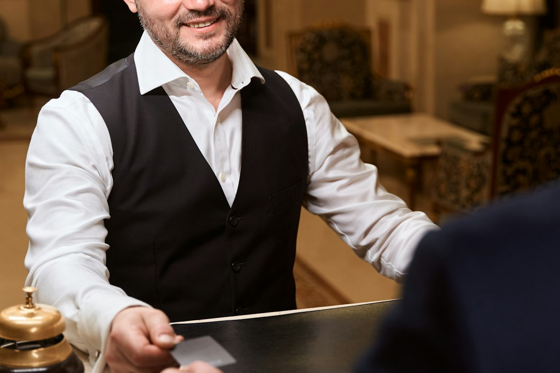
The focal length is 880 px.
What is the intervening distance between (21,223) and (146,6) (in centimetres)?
445

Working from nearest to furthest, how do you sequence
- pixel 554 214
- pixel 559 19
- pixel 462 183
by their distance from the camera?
pixel 554 214
pixel 462 183
pixel 559 19

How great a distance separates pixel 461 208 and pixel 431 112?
2.46 m

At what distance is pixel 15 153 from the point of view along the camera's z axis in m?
7.81

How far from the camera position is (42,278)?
4.62 feet

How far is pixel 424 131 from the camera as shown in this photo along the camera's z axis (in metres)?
6.08

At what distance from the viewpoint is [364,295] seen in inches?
174

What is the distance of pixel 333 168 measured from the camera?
5.98 feet

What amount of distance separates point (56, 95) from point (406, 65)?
3872mm

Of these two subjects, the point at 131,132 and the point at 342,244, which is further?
the point at 342,244

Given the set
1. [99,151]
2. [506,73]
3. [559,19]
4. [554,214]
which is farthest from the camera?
[559,19]

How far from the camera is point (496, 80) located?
6863 millimetres

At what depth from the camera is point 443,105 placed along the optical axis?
24.1ft

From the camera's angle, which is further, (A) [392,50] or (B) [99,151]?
(A) [392,50]

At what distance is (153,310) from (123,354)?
0.21 ft

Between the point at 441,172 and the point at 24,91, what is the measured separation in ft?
19.2

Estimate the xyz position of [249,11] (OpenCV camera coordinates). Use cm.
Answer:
(-46, -264, 1329)

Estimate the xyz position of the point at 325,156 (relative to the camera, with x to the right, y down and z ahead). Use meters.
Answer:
(0.09, -0.06, 1.82)

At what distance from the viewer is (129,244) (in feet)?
5.39

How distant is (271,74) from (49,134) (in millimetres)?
490

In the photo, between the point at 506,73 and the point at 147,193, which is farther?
the point at 506,73

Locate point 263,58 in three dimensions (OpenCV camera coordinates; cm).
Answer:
(-22, -172, 1179)

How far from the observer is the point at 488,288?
53cm
